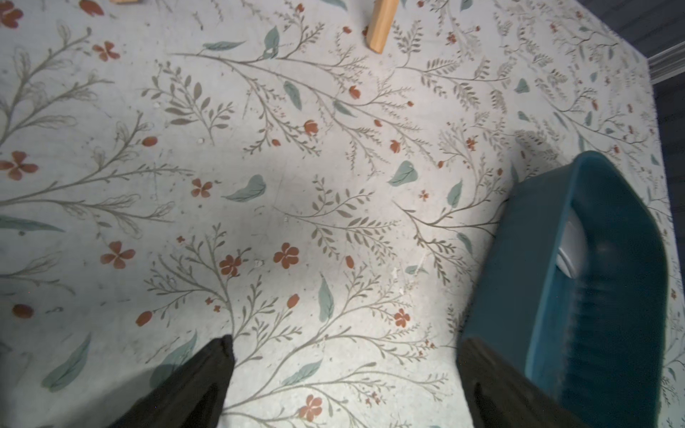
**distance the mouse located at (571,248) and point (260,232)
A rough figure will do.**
A string stretched from the mouse located at (571,248) to point (260,232) would measure 0.31 m.

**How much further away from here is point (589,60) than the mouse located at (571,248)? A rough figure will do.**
Behind the mouse located at (571,248), at a greater camera distance, sits point (589,60), by 0.13 m.

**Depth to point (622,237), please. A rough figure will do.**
From the look of it, point (622,237) is 0.27 m from the camera.

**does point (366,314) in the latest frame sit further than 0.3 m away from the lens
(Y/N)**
N

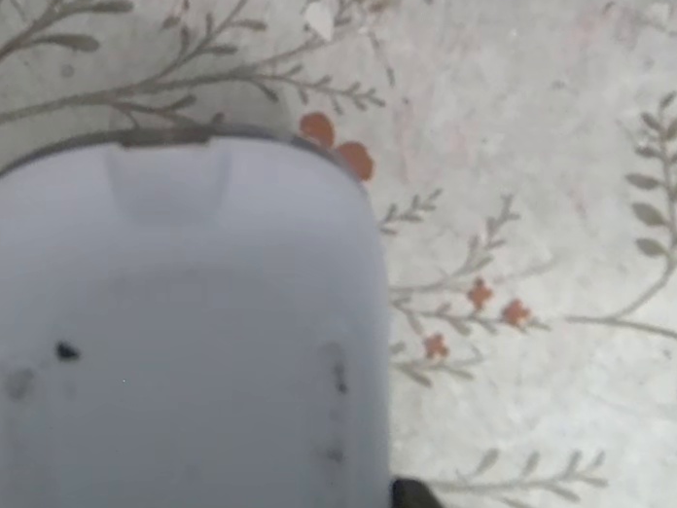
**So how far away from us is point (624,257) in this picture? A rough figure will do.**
From the lens, point (624,257) is about 0.11 m away.

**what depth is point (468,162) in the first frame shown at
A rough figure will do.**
Point (468,162) in the first frame shown has a depth from the camera of 0.25 m.

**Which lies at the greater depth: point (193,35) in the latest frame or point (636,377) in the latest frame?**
Of point (193,35) in the latest frame and point (636,377) in the latest frame, the one sitting further away is point (636,377) in the latest frame.

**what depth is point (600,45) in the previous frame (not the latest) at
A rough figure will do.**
The picture puts point (600,45) in the previous frame (not the latest) at a depth of 0.40 m.

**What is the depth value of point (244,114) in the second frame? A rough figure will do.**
The range from the camera to point (244,114) in the second frame is 0.09 m.

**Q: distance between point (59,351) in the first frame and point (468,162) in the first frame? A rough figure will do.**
The 3D distance between point (59,351) in the first frame and point (468,162) in the first frame comes to 0.32 m.

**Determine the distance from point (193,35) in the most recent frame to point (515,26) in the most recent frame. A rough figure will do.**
Measured in 3D, the distance from point (193,35) in the most recent frame to point (515,26) in the most recent frame is 0.05 m.

